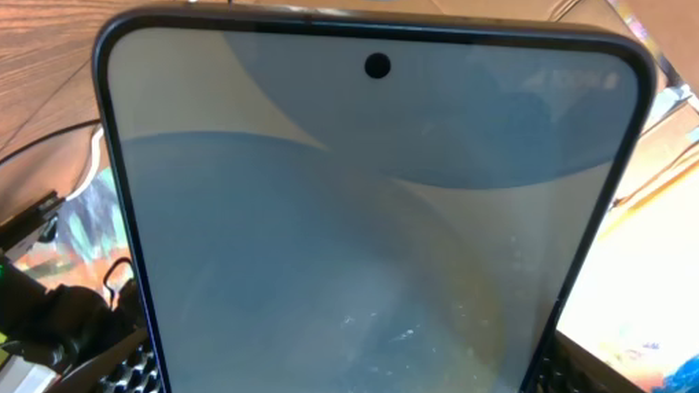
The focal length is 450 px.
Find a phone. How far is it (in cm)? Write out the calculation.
Position in the image: (368, 158)
Opposite edges: (125, 223), (599, 223)
Span in the image = 599 - 125 = 474 px
Real span ≈ 7.9 cm
Depth = focal length × real span / span in the image = 450 × 7.9 / 474 = 7.5 cm
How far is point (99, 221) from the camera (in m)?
1.140
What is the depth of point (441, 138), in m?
0.067
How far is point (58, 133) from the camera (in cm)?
46.4
